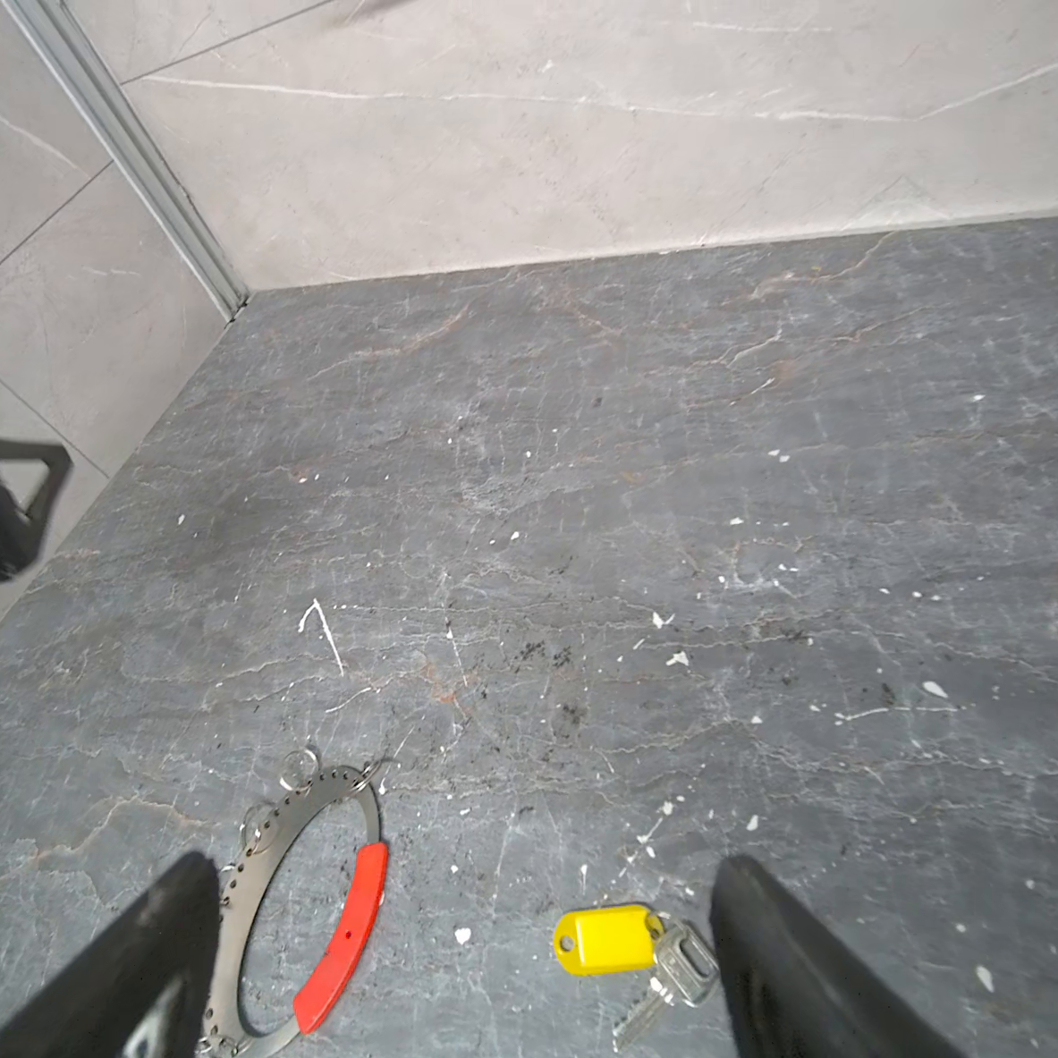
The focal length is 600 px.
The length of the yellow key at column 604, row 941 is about 0.05m.
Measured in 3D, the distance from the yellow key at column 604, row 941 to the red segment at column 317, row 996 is 0.14m.
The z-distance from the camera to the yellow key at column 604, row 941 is 0.27m.
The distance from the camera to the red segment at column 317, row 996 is 0.30m.
